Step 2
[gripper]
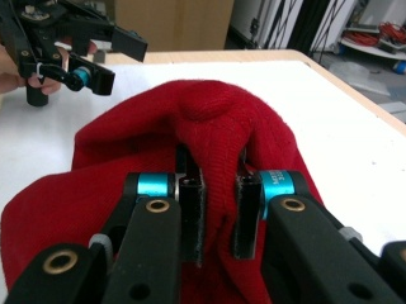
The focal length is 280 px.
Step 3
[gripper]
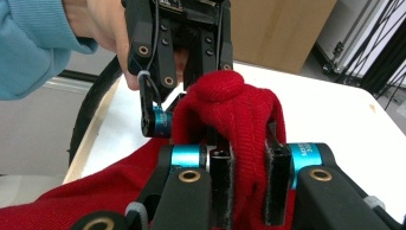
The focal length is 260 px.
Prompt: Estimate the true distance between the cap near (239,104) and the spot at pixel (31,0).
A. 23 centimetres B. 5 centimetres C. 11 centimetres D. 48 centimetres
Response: A. 23 centimetres

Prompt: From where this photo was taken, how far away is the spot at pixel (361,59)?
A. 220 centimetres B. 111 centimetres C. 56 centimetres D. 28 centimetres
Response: B. 111 centimetres

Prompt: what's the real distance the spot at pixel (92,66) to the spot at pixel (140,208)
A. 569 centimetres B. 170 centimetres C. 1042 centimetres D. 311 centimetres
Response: B. 170 centimetres

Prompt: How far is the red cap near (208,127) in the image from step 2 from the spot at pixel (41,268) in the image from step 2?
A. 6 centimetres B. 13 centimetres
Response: A. 6 centimetres

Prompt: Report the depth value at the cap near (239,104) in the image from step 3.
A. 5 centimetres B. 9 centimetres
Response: B. 9 centimetres

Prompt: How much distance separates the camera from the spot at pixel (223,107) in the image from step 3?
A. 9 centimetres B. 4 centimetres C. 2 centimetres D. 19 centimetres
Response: A. 9 centimetres

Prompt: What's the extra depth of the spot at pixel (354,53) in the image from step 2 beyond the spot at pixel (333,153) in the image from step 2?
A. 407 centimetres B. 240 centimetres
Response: B. 240 centimetres

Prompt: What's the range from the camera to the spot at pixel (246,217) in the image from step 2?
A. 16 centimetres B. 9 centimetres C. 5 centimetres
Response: B. 9 centimetres

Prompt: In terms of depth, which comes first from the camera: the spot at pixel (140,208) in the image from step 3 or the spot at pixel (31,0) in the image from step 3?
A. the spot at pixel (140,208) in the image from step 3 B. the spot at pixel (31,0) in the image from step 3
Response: A. the spot at pixel (140,208) in the image from step 3

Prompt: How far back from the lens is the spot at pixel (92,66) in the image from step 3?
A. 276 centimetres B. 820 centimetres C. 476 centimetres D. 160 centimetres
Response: D. 160 centimetres

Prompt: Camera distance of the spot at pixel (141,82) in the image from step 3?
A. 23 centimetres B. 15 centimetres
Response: B. 15 centimetres

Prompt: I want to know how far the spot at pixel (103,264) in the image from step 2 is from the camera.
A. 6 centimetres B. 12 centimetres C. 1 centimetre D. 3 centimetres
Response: A. 6 centimetres

